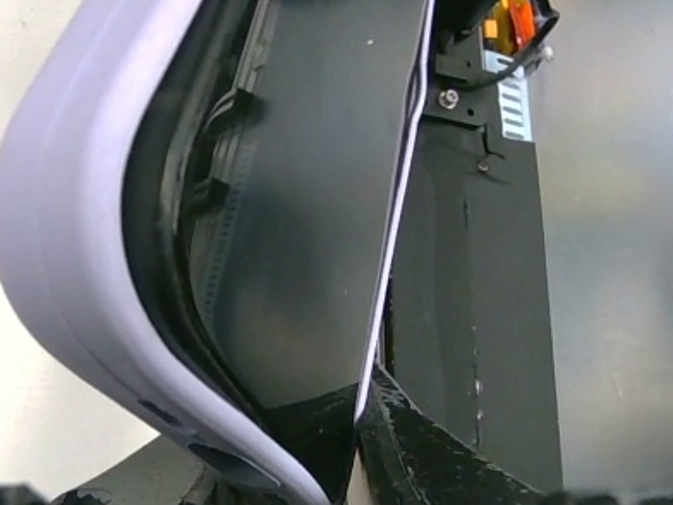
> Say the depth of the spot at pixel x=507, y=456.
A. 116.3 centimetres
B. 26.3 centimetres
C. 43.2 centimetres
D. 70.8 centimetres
C.
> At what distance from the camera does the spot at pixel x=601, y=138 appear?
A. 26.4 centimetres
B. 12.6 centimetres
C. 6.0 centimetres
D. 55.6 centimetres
D.
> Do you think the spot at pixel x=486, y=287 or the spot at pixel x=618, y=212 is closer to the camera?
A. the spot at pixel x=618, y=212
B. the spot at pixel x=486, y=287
B.
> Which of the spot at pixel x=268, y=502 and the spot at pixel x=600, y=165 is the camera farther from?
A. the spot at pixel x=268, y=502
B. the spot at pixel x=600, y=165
B.
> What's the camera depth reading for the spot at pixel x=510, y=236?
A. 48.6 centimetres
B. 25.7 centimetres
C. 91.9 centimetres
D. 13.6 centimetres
A.
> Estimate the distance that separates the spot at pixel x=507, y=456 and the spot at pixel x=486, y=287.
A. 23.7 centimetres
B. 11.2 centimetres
B.
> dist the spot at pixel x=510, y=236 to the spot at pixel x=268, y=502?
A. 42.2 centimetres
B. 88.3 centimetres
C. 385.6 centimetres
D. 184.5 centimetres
A.
